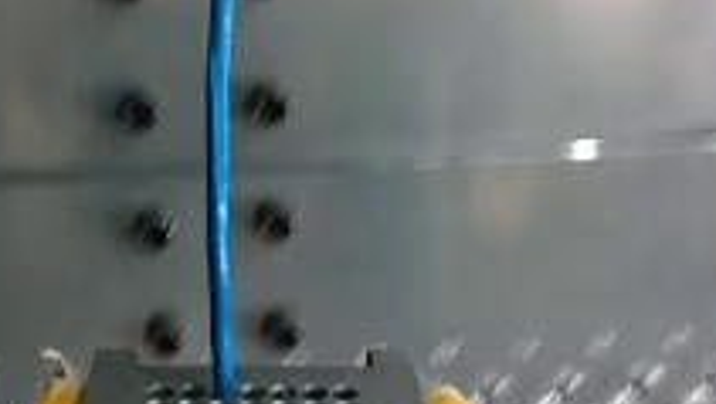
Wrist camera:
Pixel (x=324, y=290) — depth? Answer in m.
About 0.251 meters.
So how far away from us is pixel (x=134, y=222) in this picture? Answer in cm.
Looks like 23.9 centimeters.
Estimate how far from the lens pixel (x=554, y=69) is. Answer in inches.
Roughly 9.5 inches.
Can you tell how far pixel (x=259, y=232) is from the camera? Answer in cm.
Close to 24.4 centimeters.
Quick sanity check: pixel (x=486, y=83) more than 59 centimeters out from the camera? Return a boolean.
False
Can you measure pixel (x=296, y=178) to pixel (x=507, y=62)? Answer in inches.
Roughly 2.1 inches.
